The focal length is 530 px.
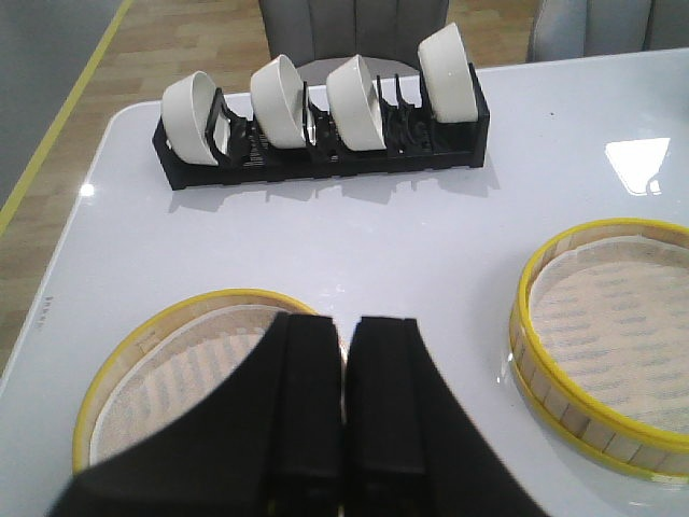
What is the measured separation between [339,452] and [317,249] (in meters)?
0.52

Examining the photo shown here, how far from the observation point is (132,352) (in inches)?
18.56

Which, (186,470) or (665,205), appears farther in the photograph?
(665,205)

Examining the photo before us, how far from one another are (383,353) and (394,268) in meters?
0.47

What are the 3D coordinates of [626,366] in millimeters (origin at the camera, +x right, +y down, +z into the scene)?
(231, 109, 439)

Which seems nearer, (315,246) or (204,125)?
(315,246)

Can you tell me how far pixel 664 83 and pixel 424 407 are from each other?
848mm

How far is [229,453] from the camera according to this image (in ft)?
0.23

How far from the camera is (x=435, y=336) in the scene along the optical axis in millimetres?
509

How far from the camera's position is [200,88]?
2.166 feet

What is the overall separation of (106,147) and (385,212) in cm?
42.3

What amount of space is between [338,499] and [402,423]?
14 mm

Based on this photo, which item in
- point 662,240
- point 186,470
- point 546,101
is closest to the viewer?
point 186,470

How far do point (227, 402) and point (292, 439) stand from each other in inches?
0.46

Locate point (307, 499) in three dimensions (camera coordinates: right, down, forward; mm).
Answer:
(-5, 36, 72)

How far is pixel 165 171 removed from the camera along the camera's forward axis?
0.66 meters

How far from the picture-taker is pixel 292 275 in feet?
1.89

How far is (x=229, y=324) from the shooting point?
0.51 meters

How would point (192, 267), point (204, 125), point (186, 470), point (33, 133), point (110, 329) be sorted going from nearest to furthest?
1. point (186, 470)
2. point (110, 329)
3. point (192, 267)
4. point (204, 125)
5. point (33, 133)

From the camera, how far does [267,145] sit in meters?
0.69

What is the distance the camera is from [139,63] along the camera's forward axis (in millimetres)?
2668

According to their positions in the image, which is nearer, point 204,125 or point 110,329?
point 110,329

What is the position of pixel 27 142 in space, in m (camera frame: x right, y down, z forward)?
(-1.295, -0.373, 2.167)
